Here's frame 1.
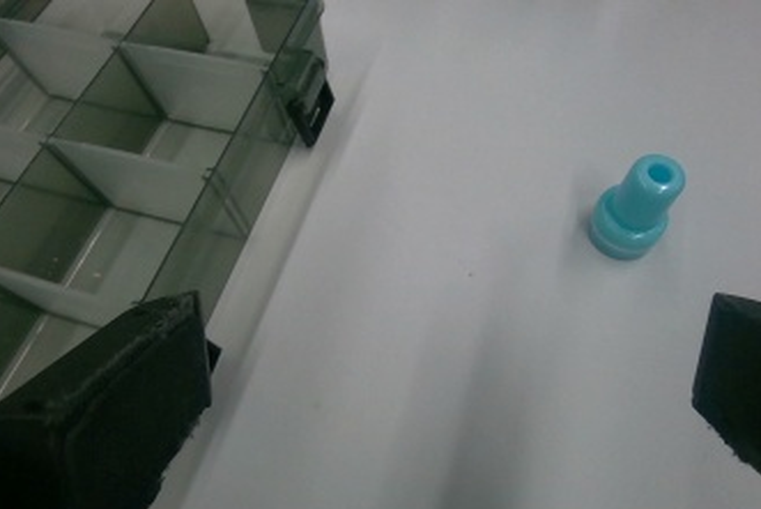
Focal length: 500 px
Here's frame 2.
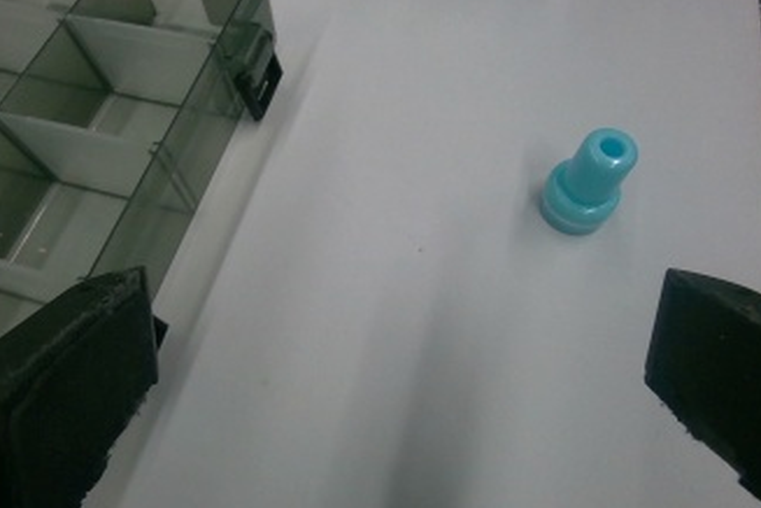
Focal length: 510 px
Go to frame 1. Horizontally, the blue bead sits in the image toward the right.
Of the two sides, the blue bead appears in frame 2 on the right.
